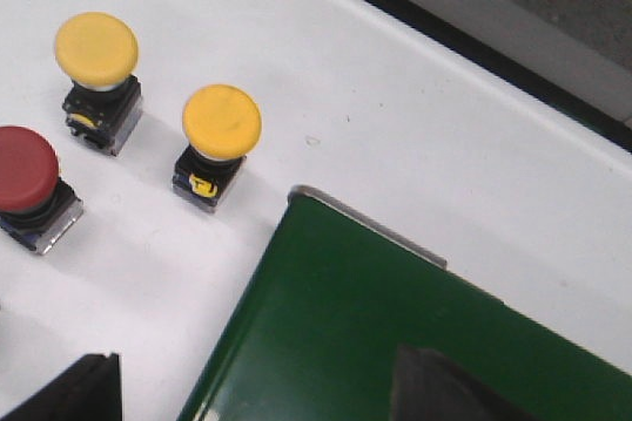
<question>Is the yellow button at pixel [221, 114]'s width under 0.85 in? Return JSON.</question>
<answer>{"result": false}</answer>
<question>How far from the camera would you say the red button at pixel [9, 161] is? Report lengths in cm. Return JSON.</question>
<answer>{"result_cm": 24.7}</answer>
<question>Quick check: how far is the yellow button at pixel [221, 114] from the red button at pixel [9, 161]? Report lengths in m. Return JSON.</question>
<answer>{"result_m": 0.096}</answer>
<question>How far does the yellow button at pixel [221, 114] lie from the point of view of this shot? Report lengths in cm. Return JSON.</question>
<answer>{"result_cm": 27.3}</answer>
